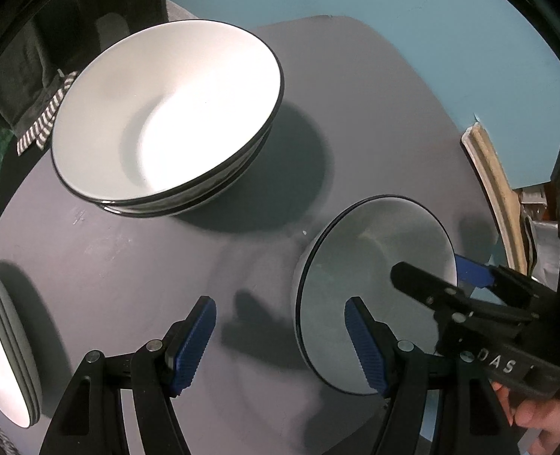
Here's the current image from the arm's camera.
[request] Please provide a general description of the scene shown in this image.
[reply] The image looks down at a grey surface holding white dishware with dark rims, including a stack near the top and another piece partly visible at the left edge. Black gripper fingers reach in from the bottom, positioned around a white piece with a dark rim. Part of a person's hand is visible at the right edge beside the black equipment, and a light blue area lies beyond the surface.
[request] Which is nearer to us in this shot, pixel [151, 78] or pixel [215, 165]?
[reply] pixel [215, 165]
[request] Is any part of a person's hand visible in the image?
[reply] Yes, part of a hand is visible at the right edge.
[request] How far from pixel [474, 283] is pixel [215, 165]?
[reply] 0.203 m
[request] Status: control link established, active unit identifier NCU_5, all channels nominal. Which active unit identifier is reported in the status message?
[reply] The reported active unit identifier is NCU_5.
